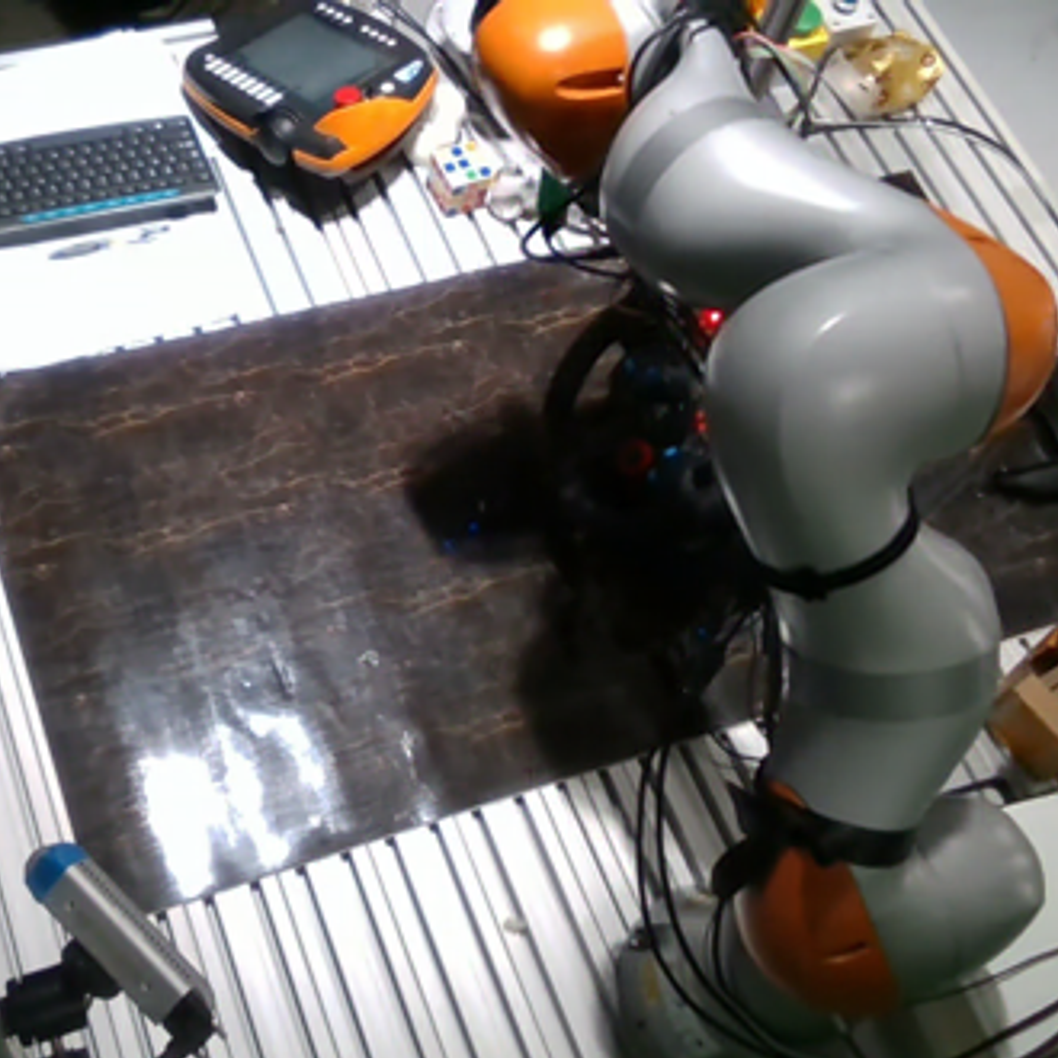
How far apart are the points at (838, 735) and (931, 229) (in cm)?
31.9
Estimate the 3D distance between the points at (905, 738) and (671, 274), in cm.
34.0
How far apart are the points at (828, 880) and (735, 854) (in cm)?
7.5
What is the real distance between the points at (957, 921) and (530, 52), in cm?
67.9
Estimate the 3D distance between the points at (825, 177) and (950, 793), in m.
0.43
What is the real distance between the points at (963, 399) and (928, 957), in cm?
37.1
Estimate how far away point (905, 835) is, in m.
0.93
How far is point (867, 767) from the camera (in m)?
0.92
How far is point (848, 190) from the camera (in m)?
0.92
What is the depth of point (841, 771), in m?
0.93
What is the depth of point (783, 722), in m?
0.97
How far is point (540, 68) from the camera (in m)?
1.07
